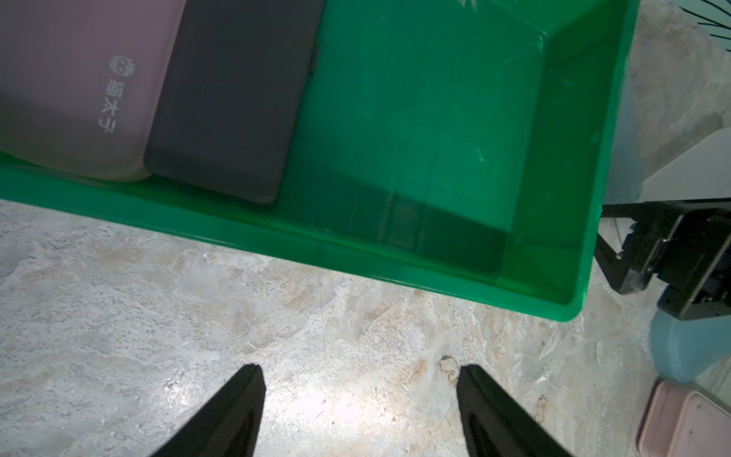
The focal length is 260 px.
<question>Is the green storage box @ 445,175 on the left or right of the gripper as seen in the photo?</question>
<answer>Right</answer>
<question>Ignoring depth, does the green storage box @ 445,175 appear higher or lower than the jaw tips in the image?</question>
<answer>Higher</answer>
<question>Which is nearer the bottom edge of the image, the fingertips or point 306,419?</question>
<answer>Point 306,419</answer>
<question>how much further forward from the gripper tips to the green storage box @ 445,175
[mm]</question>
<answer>142mm</answer>
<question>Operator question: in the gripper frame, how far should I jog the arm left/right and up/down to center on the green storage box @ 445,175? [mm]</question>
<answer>Right by 68mm; up by 31mm</answer>
